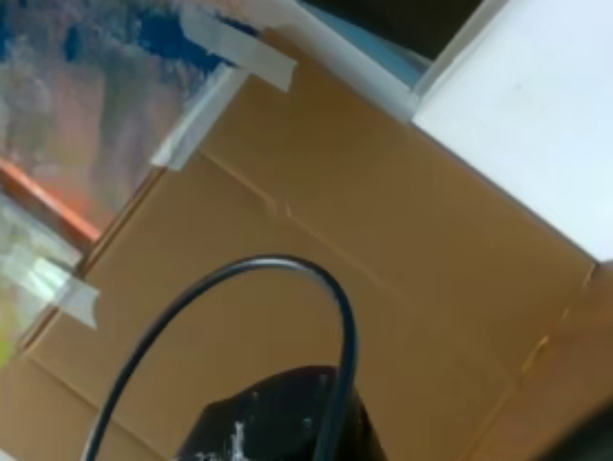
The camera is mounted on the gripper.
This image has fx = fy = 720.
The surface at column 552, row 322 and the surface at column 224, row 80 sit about 59 centimeters from each other.
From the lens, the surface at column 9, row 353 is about 97 centimeters away.
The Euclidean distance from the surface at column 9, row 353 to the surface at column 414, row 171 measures 64 centimeters.
